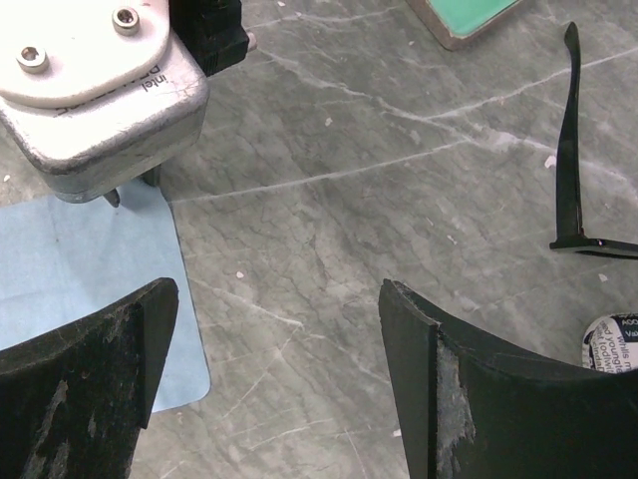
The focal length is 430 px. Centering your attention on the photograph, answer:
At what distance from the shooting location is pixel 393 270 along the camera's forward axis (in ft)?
0.86

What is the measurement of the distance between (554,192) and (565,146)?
0.110 feet

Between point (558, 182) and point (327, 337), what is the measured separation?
0.16m

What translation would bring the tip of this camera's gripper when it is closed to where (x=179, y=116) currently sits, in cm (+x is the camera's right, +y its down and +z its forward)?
(-1.6, -4.5, -5.5)

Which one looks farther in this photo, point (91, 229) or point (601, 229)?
point (601, 229)

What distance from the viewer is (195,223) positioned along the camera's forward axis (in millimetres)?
256

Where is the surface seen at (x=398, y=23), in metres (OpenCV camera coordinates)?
(0.051, -0.139, 0.280)

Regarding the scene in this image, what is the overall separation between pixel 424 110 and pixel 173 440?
0.25 metres

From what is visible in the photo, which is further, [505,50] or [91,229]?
[505,50]

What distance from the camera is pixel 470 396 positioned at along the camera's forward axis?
0.246 ft

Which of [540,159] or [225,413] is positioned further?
[540,159]

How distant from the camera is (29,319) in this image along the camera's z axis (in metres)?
0.24

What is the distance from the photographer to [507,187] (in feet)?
0.90

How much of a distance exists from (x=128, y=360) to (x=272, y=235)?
15.9 centimetres

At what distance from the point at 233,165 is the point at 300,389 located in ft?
0.46

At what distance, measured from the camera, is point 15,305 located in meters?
0.24

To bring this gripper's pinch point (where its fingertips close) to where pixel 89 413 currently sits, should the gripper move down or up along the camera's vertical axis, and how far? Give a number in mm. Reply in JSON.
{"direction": "down", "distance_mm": 17}

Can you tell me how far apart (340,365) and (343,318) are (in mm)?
27

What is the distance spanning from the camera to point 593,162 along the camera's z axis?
0.916 ft

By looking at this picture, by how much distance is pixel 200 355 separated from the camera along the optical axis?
0.812ft

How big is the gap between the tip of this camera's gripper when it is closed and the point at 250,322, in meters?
0.11

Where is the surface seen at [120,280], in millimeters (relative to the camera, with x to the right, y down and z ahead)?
(-118, 24, 248)

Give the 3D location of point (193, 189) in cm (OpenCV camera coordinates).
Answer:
(-7.6, -3.0, 25.8)

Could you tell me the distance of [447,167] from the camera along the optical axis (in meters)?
0.27

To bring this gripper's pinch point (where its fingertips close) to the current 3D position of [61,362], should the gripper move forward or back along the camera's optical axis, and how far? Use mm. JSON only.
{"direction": "back", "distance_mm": 73}
